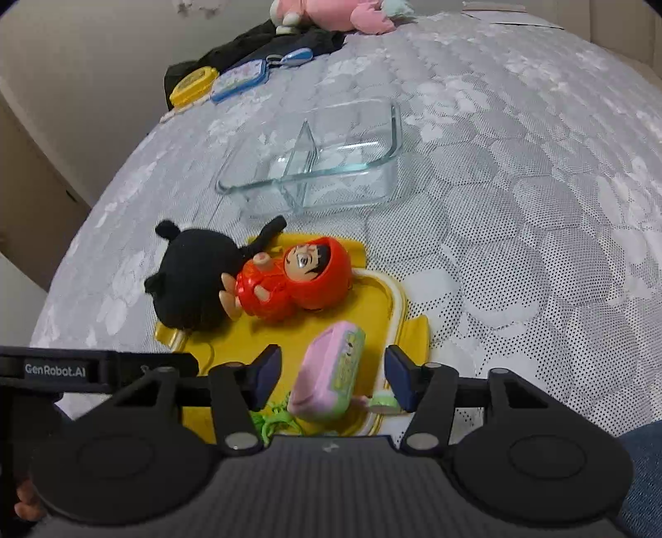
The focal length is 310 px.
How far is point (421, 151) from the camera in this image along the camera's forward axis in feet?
1.023

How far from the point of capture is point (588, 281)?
177 mm

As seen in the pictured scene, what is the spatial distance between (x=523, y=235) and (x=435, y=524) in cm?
24.6

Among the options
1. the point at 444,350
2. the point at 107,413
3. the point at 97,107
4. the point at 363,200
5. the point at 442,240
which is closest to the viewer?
the point at 107,413

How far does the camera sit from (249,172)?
0.380 m

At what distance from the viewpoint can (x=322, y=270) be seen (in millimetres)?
200

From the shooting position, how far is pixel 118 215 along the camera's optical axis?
464 mm

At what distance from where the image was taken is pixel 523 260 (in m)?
0.204

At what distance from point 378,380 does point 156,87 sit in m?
1.680

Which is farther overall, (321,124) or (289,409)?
(321,124)

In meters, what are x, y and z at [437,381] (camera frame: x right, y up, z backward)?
(0.032, -0.030, -0.085)

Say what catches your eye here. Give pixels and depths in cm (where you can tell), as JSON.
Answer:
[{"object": "denim-clad knee", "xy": [645, 475]}, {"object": "red-hooded doll", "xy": [298, 282], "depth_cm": 20.0}, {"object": "divided glass container", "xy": [323, 165]}, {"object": "black plush", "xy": [194, 282], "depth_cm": 21.2}, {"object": "yellow case", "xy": [194, 83], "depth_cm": 68.4}, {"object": "green keychain", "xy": [272, 418], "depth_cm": 18.3}]

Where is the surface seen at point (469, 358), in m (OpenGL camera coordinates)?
(0.091, -0.051, -0.183)

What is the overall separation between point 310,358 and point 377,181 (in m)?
0.202

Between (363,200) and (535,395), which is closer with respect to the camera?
(535,395)

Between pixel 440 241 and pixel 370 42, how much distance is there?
2.349 ft

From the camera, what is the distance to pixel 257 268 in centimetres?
20.5

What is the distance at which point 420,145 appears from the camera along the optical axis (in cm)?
31.8
